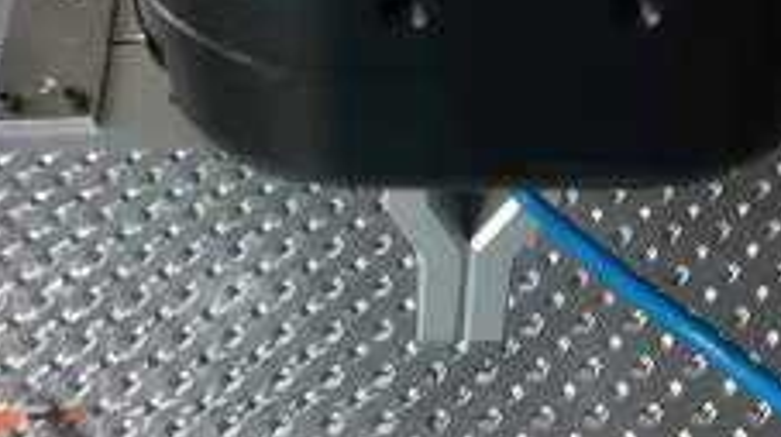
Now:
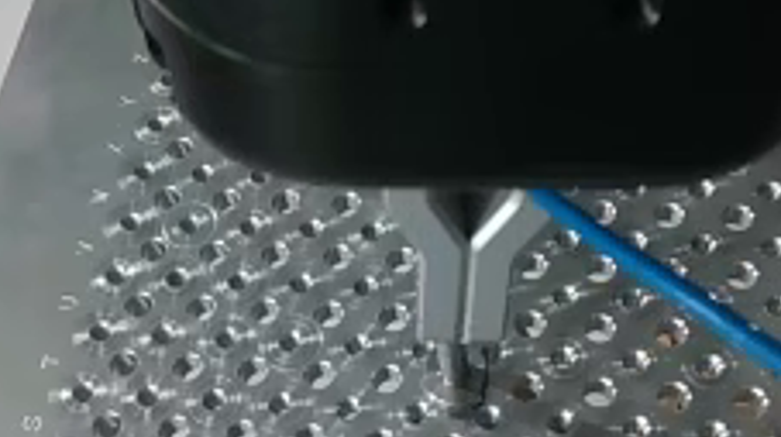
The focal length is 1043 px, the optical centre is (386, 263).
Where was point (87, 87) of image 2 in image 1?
out of view
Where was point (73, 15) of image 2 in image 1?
out of view
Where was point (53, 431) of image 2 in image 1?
out of view
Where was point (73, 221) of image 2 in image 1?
out of view
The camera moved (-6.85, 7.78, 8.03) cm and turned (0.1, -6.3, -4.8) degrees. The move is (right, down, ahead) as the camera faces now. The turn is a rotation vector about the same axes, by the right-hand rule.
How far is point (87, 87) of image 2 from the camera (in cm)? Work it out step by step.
In image 1: out of view, so can't triangulate
Depth ~ 37.1 cm
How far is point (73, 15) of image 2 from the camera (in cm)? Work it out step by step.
In image 1: out of view, so can't triangulate
Depth ~ 39.0 cm
